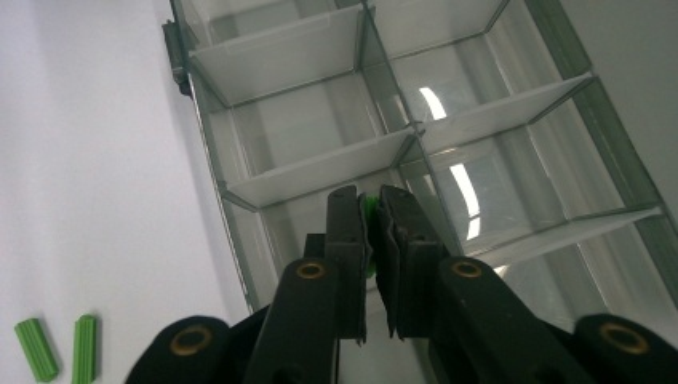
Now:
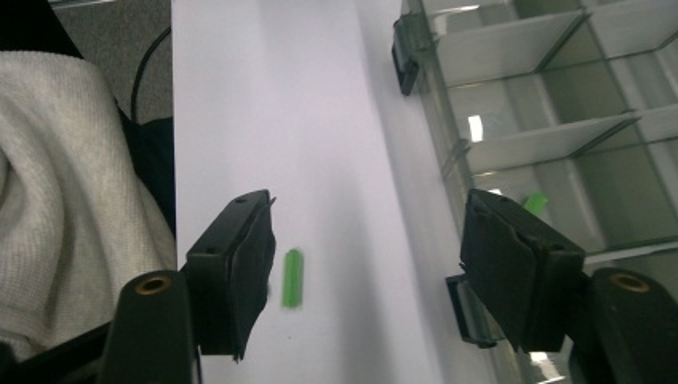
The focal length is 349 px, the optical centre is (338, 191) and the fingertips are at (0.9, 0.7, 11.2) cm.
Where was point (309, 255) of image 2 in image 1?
[108, 317]
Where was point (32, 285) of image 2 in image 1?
out of view
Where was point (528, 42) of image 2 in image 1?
[323, 41]
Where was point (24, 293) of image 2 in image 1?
out of view
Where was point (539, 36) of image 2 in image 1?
[331, 34]
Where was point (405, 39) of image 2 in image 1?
[169, 55]
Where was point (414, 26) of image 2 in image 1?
[173, 40]
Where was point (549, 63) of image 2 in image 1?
[363, 60]
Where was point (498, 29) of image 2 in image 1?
[268, 35]
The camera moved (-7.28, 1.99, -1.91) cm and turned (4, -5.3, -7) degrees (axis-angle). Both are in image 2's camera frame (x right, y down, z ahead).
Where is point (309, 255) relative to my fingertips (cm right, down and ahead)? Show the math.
Match in image 1: (108, 317)
Lens distortion: small
With the camera's turn undone = (108, 317) rotated by (-4, 5.3, 7) degrees = (133, 311)
Disparity in x = 133 − 309 = -176 px
Pixels from centre = 133 − 338 = -205 px
Depth = (focal length × move right − pixels from centre × move ahead) ÷ disparity = (349 × (-7.28) − (-205) × (-1.91)) ÷ (-176) = (-2540.72 − 391.55) ÷ (-176) = -2932.27 ÷ (-176) = 16.7 cm
Right of the camera = (x − centre x) × depth ÷ focal length = (309 − 338) × 16.7 ÷ 349 = -1.4 cm
Down from the camera = (y − centre y) × depth ÷ focal length = (255 − 191) × 16.7 ÷ 349 = 3.1 cm
Offset = (right, down, depth) − fingertips = (-1.4, 3.1, 16.7) − (0.9, 0.7, 11.2) = (-2.3, 2.4, 5.5) cm
Between the fingers? no
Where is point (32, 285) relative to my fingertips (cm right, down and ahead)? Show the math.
Match in image 1: out of view, so can't triangulate
Estimated depth ≈ 16.0 cm
Right of the camera ≈ -14.2 cm
Down from the camera ≈ 4.4 cm
Offset = (right, down, depth) − fingertips = (-14.2, 4.4, 16.0) − (0.9, 0.7, 11.2) = (-15.1, 3.7, 4.8) cm
Between the fingers? no
